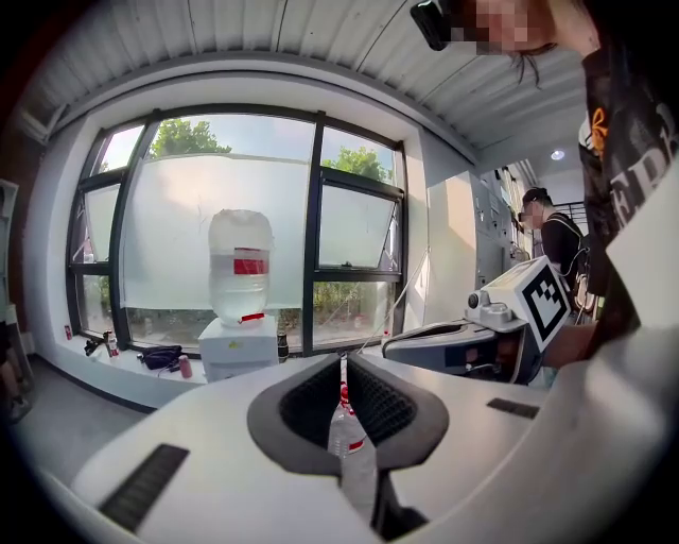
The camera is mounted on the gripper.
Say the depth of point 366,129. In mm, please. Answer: Around 1357 millimeters.
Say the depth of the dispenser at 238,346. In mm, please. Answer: Around 501 millimeters.
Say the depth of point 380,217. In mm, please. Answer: Around 1493 millimeters.
